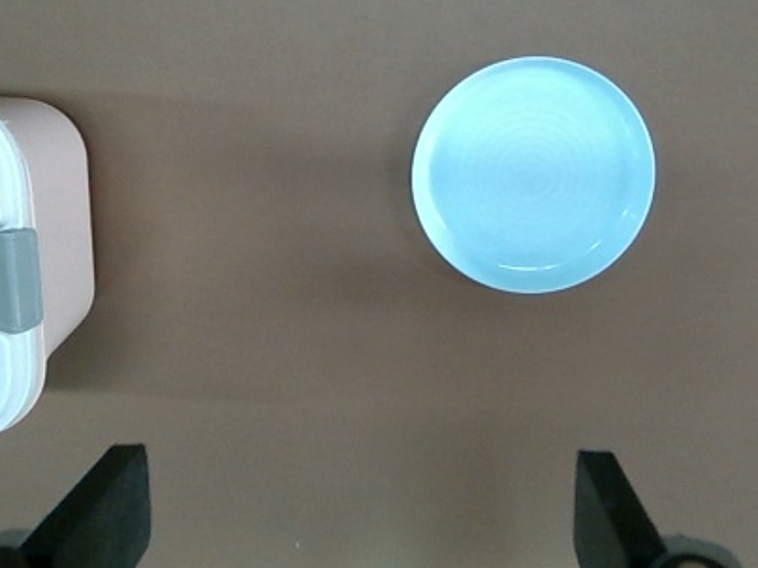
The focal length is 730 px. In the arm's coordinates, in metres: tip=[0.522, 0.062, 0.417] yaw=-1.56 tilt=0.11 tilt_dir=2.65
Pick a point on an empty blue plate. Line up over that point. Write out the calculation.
Empty blue plate: at (535, 175)
Where the gripper would land: (425, 166)
Gap right in the image ≈ 0.085 m
Gap up in the image ≈ -0.009 m
Image right, in the arm's axes = (cos(yaw), sin(yaw)) = (cos(-1.56), sin(-1.56)) = (0.011, -1.000)
Image up, in the arm's axes = (-sin(yaw), cos(yaw)) = (1.000, 0.011)
Move = gap right × image right + gap up × image up = 0.085 × (0.011, -1.000) + (-0.009) × (1.000, 0.011) = (-0.008, -0.085) m
New position = tip + move = (0.522, 0.062) + (-0.008, -0.085) = (0.514, -0.023) m
Distance to move = √((-0.008)² + (-0.085)²) = 0.085 m
Already lined up (within 0.02 m)? 0.085 ≥ 0.02, so no
